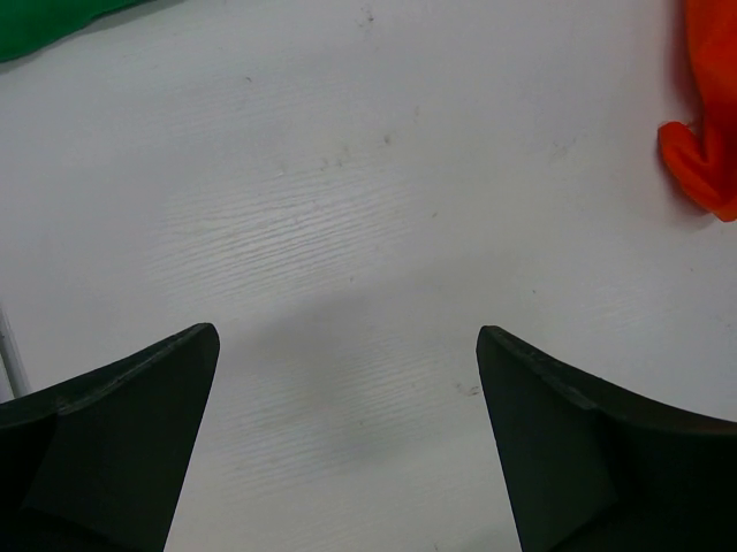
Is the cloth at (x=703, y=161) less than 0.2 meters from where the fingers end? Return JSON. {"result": false}
